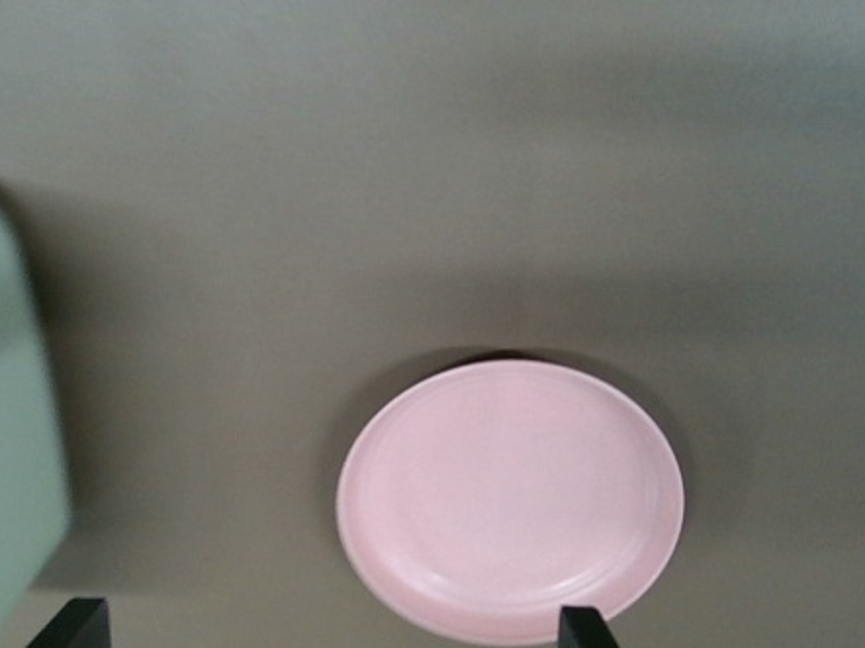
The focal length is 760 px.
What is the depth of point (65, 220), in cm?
41.2
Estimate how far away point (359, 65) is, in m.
0.370
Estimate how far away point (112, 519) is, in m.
0.492
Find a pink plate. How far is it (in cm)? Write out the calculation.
Location: (509, 492)
Opposite edges: (337, 503), (682, 503)
Apparent size = 682 - 337 = 345 px
Physical size: about 20.0 cm
Depth = focal length * physical size / apparent size = 760 * 20.0 / 345 = 44.1 cm
